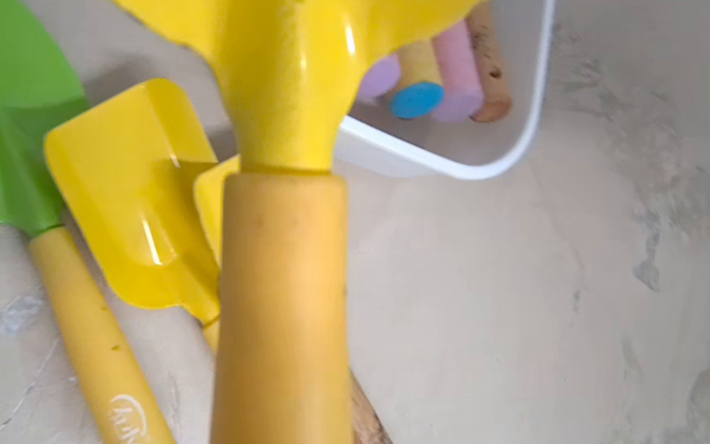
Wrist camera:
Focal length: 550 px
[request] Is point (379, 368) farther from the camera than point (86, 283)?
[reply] Yes
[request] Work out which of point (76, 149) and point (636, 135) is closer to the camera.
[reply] Point (76, 149)
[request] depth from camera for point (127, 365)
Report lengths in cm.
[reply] 20.0 centimeters
